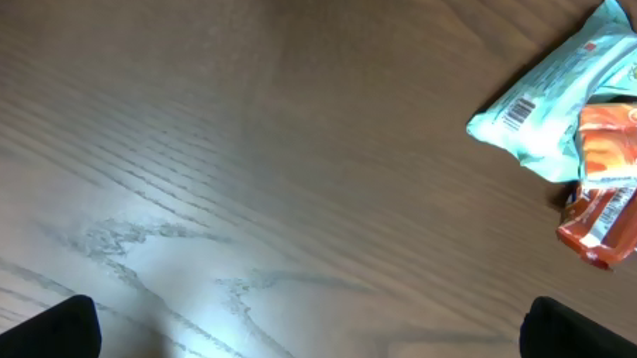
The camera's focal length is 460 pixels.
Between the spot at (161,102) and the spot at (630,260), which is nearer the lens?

the spot at (161,102)

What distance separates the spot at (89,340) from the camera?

about 9.4 centimeters

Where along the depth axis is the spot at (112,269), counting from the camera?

about 29.7 centimeters

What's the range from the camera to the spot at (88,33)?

about 26.4 centimeters

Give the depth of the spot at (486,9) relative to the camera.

about 29.5 centimeters

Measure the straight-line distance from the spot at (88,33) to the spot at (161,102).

about 5.8 centimeters

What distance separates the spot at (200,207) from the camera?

about 29.7 centimeters

